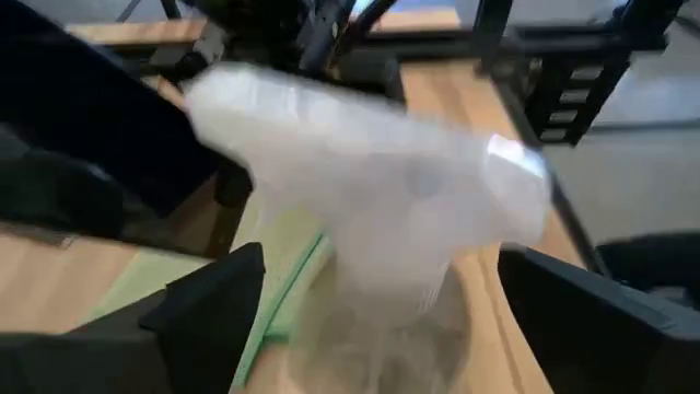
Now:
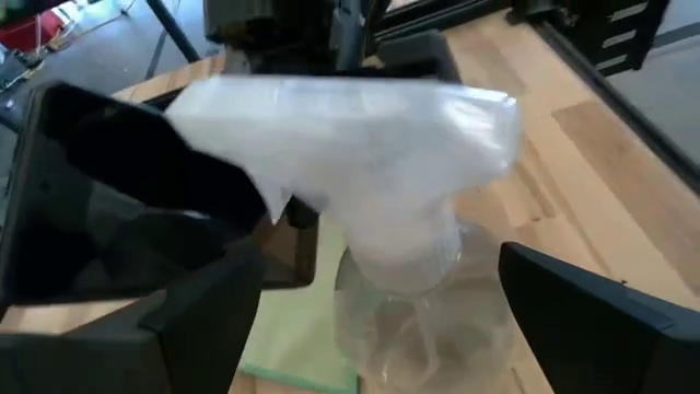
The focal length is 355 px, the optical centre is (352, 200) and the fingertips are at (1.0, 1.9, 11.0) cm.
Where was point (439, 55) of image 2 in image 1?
[394, 80]
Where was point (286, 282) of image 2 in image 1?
[194, 252]
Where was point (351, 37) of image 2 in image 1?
[321, 42]
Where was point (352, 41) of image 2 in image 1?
[321, 46]
